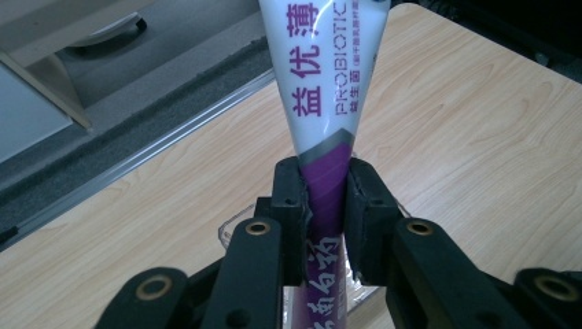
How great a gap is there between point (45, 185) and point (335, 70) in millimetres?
1442

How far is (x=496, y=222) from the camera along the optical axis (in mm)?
283

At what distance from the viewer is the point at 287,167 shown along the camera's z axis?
0.313 ft

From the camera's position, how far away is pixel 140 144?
3.928 feet

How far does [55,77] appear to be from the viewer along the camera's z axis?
4.240 feet

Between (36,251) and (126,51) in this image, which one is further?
(126,51)

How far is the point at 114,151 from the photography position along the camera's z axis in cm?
119.4

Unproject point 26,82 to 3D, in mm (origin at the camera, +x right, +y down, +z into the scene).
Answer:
(-926, -287, 1036)

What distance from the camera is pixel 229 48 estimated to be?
1411 mm

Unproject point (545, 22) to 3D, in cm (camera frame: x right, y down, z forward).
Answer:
(85.8, -48.1, 100.0)

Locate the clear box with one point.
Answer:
(229, 232)

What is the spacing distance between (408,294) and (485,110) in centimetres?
35.9

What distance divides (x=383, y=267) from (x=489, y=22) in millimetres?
1456

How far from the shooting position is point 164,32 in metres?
1.556

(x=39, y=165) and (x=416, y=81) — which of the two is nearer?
(x=416, y=81)

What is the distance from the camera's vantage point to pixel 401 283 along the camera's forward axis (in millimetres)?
72

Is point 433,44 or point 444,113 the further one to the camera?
point 433,44

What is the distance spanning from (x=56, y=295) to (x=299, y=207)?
0.361m

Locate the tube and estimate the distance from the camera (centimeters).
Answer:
(323, 103), 8.2 centimeters
